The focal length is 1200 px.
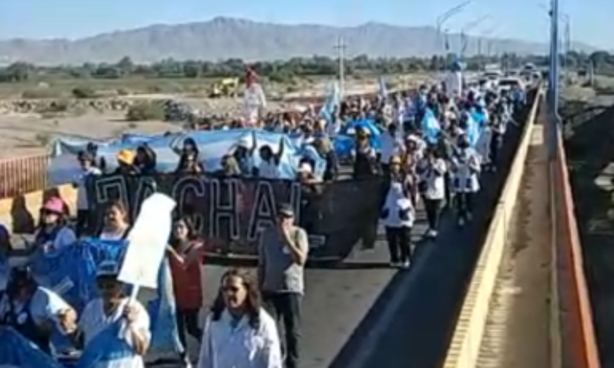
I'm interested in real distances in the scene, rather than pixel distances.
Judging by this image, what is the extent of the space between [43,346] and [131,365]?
1.26 metres

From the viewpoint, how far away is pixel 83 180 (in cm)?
1789

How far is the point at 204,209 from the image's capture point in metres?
17.4

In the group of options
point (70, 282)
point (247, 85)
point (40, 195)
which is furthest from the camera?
point (247, 85)

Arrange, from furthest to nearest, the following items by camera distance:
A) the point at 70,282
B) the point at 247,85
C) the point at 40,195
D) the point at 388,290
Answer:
the point at 247,85 → the point at 40,195 → the point at 388,290 → the point at 70,282

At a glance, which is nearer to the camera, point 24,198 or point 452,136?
point 24,198

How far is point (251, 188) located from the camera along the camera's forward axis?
56.5 ft

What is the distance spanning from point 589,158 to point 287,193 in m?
31.2

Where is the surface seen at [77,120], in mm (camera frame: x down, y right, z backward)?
(-4125, -14883, -76914)

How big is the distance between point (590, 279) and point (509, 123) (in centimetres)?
2302

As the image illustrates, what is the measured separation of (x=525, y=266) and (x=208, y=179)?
4690 mm

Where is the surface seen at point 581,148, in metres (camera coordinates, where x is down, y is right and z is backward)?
(-1.46, 11.30, -49.91)

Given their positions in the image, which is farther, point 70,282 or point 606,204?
point 606,204

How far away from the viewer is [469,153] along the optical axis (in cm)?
2114

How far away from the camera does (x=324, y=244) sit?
1759 centimetres

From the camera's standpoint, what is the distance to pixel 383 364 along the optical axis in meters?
11.5

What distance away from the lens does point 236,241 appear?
17.4 m

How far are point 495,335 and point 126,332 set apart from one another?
574 centimetres

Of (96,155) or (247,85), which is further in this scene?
(247,85)

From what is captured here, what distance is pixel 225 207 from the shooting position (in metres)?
17.3

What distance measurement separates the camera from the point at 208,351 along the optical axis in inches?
261

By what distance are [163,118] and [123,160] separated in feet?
183

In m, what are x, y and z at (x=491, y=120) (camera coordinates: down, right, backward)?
(-1.85, 5.34, -34.84)
